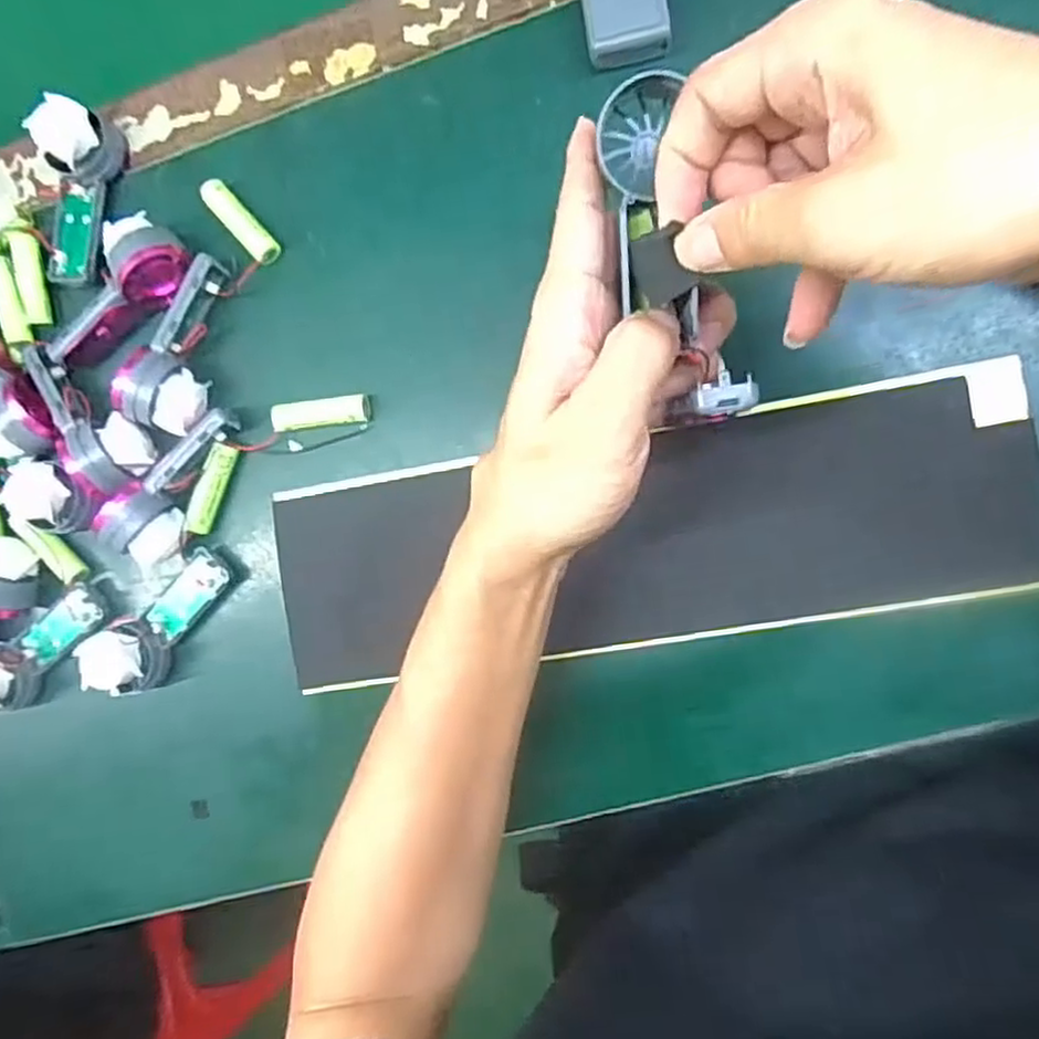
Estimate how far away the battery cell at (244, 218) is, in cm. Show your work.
Edge pixels: (204, 181), (275, 261)
Actual size ≈ 5.6 cm
Apparent size = √((275 − 204)² + (261 − 181)²) = 107 px
Focal length ≈ 780 px
Distance from the camera = focal length × actual size / apparent size = 780 × 5.6 / 107 = 40.8 cm
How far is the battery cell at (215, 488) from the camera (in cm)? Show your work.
Edge pixels: (227, 444), (193, 536)
Actual size ≈ 5.3 cm
Apparent size = √((227 − 193)² + (536 − 444)²) = 98 px
Distance from the camera = focal length × actual size / apparent size = 780 × 5.3 / 98 = 42.2 cm
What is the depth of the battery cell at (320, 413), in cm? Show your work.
Edge pixels: (270, 419), (371, 408)
Actual size ≈ 5.3 cm
Apparent size = √((371 − 270)² + (419 − 408)²) = 102 px
Distance from the camera = focal length × actual size / apparent size = 780 × 5.3 / 102 = 40.5 cm
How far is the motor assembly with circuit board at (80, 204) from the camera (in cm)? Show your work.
Edge pixels: (55, 93), (86, 286)
Actual size ≈ 10.4 cm
Apparent size = √((86 − 55)² + (286 − 93)²) = 195 px
Distance from the camera = focal length × actual size / apparent size = 780 × 10.4 / 195 = 41.6 cm
